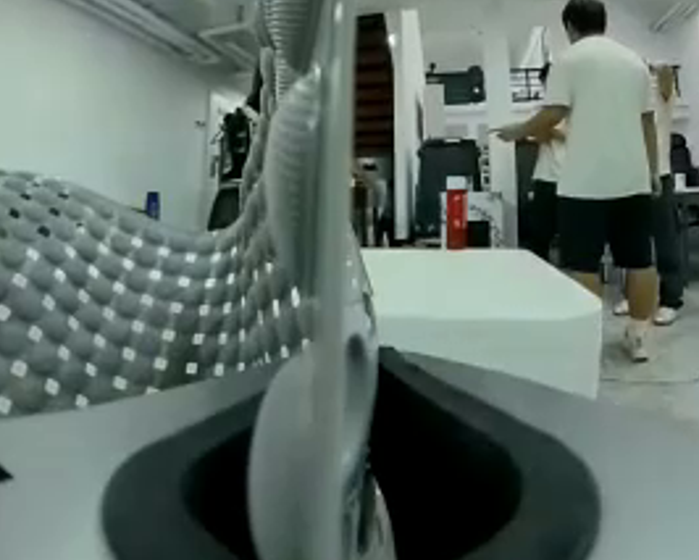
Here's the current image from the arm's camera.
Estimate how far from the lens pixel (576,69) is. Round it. ~1.3 m
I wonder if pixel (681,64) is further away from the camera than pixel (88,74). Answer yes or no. Yes
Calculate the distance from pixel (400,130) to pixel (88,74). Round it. ~3.0 m
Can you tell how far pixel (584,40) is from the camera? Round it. ~1.3 m
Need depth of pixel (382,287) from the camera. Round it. ~0.6 m
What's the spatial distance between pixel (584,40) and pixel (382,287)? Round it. ~1.5 m
